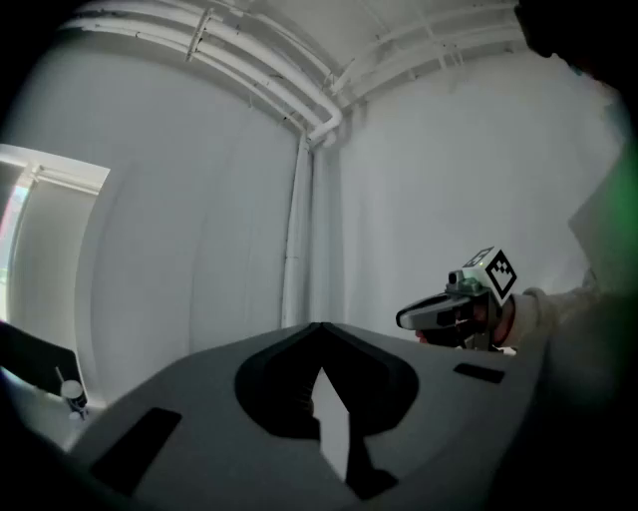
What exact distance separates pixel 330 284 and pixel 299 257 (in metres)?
0.478

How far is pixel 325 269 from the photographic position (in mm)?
1296

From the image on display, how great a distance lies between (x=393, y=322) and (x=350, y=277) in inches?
19.61

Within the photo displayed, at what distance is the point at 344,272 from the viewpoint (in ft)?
4.318

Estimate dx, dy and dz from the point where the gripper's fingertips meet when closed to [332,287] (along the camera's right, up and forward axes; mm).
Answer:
(103, -264, 1236)

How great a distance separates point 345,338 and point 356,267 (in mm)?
1223

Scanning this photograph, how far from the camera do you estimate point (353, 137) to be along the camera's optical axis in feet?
5.296

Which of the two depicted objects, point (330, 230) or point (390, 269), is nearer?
point (390, 269)

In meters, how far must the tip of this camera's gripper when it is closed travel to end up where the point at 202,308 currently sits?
0.828

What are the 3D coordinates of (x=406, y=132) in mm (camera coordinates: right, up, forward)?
(888, 1253, 1181)

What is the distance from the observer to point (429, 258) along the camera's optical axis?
3.054ft

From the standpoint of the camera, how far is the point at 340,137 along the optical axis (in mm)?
1771

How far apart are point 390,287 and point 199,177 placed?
1.462m

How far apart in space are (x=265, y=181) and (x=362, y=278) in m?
1.084

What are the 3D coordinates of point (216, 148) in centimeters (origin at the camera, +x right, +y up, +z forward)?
(-68.3, 69.4, 75.7)

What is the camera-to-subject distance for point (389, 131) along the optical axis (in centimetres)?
130.7

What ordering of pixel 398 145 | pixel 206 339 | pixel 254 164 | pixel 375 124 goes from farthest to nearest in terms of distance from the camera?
pixel 375 124 > pixel 398 145 > pixel 254 164 > pixel 206 339

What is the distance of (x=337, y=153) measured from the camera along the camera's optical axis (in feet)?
5.685

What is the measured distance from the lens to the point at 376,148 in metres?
1.371

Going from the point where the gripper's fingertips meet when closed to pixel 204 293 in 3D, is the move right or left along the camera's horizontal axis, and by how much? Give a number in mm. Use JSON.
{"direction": "left", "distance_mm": 601}

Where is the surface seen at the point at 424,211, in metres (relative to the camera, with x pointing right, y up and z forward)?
(0.799, 0.324, 1.004)

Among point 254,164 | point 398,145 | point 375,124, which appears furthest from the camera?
point 375,124

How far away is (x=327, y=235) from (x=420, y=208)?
2.736 feet

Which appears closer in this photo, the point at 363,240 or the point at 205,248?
the point at 205,248

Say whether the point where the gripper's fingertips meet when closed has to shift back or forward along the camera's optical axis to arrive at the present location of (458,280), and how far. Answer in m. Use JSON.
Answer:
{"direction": "forward", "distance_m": 0.082}

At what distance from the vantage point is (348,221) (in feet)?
4.634

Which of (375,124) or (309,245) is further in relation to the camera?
(375,124)
